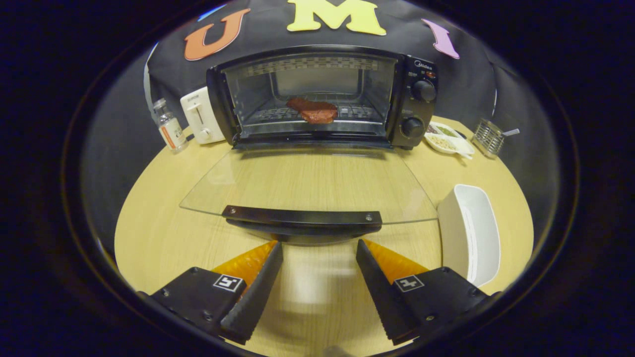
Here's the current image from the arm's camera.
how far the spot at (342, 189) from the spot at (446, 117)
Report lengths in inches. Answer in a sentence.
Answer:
Going straight from the spot at (342, 189) to the spot at (446, 117) covers 28.9 inches.
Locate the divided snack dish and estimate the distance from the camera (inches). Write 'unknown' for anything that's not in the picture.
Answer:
(449, 139), 11.3 inches
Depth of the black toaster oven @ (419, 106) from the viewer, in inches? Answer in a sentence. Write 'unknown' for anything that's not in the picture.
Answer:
The z-distance from the camera to the black toaster oven @ (419, 106) is 7.3 inches.
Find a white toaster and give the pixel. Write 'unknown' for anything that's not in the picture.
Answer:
(201, 115)
